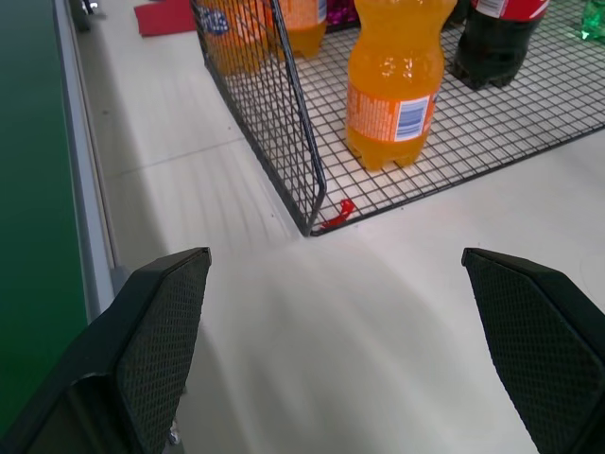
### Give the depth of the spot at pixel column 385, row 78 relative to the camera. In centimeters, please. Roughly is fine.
24 cm.

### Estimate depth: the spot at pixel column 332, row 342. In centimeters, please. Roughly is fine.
22 cm.

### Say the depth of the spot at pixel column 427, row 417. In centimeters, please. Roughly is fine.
19 cm.

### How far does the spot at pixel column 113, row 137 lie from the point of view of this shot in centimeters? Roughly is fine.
32 cm.

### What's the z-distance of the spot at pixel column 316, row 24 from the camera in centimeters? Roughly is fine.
37 cm.

